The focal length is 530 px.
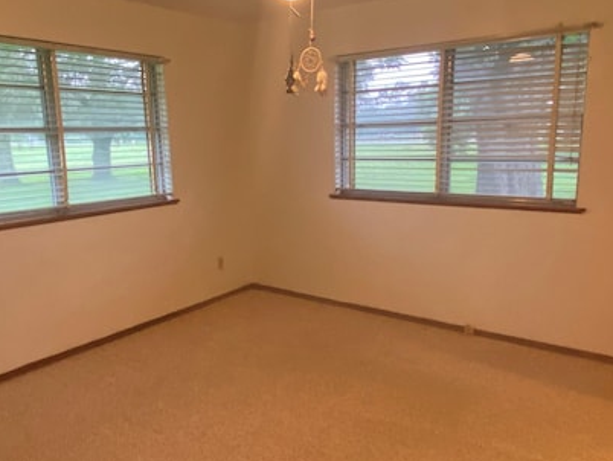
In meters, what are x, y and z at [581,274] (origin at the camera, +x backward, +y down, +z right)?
(-3.38, 0.28, 1.73)

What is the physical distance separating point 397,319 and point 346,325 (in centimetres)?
42

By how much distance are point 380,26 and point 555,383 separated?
267 centimetres

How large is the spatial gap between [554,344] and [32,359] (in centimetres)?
343

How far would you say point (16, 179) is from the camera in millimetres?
3226

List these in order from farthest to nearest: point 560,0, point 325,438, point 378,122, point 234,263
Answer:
point 234,263 → point 378,122 → point 560,0 → point 325,438

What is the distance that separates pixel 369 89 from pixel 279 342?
204cm

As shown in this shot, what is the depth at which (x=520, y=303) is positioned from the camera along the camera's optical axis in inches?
143

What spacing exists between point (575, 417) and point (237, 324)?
7.80 feet

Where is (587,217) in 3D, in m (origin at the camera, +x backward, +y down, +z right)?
(-3.31, -0.08, 1.73)

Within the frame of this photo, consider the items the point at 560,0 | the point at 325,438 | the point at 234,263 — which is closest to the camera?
the point at 325,438

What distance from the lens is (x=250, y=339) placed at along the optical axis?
3.80 m

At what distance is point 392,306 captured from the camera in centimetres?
422

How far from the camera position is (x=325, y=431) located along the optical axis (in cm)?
261

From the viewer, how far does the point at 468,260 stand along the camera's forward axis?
3797 mm

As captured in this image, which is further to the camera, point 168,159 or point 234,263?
point 234,263

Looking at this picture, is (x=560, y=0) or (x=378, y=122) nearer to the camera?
(x=560, y=0)

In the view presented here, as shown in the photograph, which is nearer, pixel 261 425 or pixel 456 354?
pixel 261 425

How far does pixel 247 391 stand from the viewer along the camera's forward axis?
303cm

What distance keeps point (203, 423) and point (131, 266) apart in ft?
5.32

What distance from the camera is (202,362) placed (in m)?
3.42

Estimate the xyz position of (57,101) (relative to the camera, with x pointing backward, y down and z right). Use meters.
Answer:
(-3.33, -0.83, -1.61)

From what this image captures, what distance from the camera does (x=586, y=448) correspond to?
97.2 inches
